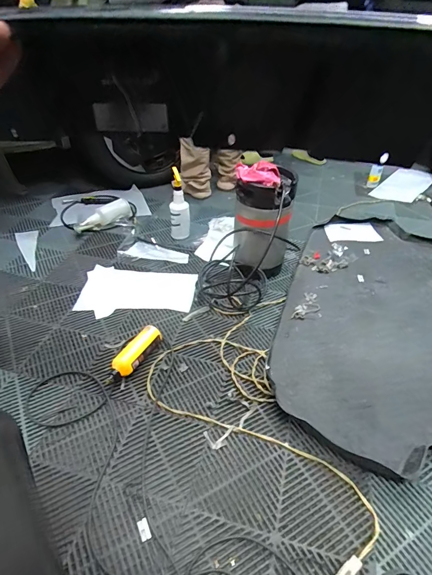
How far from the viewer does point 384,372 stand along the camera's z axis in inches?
40.07

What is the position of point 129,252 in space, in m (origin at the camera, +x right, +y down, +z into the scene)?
(-0.344, -0.137, 1.411)

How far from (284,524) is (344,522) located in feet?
0.415

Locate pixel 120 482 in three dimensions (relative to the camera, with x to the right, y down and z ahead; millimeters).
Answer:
(-212, 433, 791)

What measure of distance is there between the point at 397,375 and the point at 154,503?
2.369 feet

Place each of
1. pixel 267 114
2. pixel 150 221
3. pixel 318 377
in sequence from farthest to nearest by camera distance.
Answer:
pixel 150 221 > pixel 318 377 > pixel 267 114

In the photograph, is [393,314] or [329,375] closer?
[329,375]

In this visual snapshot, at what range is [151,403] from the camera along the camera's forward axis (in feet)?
3.058

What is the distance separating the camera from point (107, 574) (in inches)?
26.26

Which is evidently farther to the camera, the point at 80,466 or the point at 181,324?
the point at 181,324

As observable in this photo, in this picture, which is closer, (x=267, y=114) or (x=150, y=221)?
(x=267, y=114)

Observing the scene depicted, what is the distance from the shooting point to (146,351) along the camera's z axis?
1028 mm

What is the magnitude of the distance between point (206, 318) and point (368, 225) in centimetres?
87.2

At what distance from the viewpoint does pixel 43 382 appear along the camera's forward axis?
0.953 m

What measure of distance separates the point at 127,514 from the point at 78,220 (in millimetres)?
1200

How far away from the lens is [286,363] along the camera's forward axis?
1.022m

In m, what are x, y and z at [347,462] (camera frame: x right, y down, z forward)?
(0.310, 0.412, 0.840)

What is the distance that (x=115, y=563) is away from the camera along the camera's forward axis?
0.681 metres

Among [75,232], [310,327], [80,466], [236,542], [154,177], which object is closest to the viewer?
[236,542]

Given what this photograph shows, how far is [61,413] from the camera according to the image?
0.895 m

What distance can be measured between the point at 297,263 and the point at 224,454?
791mm

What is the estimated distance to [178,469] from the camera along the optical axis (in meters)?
0.821

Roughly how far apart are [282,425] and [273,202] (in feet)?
2.184
